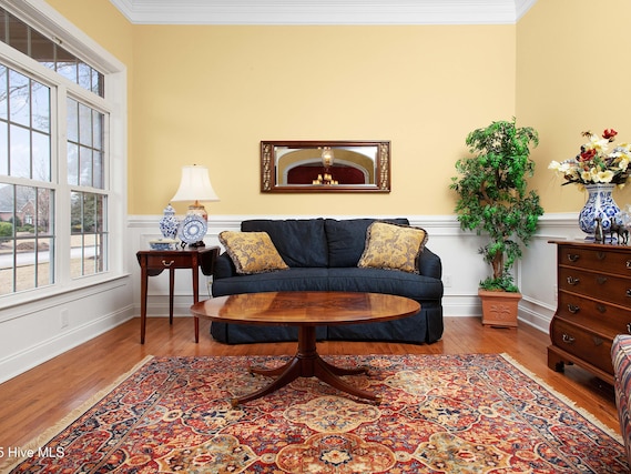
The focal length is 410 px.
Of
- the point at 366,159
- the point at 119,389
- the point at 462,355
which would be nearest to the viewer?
the point at 119,389

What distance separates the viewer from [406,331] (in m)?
3.03

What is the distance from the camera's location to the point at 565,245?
7.95ft

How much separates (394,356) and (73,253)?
2.51 m

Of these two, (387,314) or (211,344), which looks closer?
(387,314)

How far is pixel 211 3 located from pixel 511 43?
2.90 meters

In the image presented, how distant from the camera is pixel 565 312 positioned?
2.43m

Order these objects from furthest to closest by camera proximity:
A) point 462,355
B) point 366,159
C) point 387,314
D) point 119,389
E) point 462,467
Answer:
point 366,159 → point 462,355 → point 119,389 → point 387,314 → point 462,467

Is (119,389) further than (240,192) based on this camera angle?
No

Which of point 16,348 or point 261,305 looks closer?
point 261,305

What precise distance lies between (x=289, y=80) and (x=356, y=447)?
3.36 meters

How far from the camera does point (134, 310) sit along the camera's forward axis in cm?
400

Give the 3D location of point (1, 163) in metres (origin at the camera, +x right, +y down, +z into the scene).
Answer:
(-1.88, -0.44, 2.49)

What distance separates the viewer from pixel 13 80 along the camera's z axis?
2.58 metres

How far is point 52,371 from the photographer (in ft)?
8.13

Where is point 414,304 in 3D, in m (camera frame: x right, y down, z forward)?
(0.50, 0.34, 2.07)

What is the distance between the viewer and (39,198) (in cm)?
280

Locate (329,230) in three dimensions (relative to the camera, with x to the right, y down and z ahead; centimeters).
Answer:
(13, -6, 375)

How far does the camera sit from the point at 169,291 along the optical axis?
3.99 m

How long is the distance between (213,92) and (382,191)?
188 cm

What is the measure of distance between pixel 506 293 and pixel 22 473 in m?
3.36

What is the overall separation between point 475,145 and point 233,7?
2.65m

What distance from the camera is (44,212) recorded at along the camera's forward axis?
2855 mm
